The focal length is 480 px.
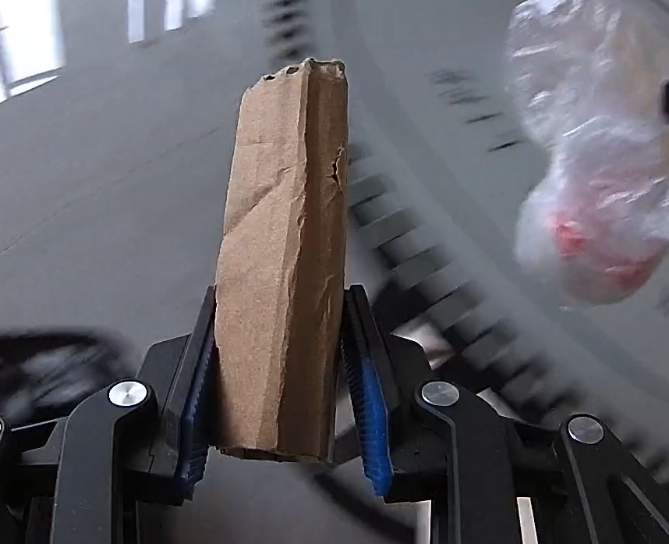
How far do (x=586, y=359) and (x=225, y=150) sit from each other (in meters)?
0.699

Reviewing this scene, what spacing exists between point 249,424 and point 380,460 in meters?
0.024

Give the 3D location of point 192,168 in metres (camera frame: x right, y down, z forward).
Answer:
(-0.230, -0.165, 0.748)

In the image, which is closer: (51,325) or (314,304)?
(314,304)

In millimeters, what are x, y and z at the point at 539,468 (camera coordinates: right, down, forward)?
(34, 33, 70)

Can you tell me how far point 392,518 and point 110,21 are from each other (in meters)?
1.126

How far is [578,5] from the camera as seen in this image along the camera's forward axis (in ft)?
0.372

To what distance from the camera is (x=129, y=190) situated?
0.694 metres

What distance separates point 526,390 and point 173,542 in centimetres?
27.5

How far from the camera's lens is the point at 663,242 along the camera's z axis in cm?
11.1

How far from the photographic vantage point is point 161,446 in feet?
0.242

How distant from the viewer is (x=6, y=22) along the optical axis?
2.760 ft

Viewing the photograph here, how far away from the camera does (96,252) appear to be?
2.055ft

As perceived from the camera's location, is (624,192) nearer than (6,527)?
No

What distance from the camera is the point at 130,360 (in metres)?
0.352

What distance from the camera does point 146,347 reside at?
22.80 inches

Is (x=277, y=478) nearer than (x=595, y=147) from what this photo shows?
No

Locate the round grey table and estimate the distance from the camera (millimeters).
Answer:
(636, 339), 227 millimeters
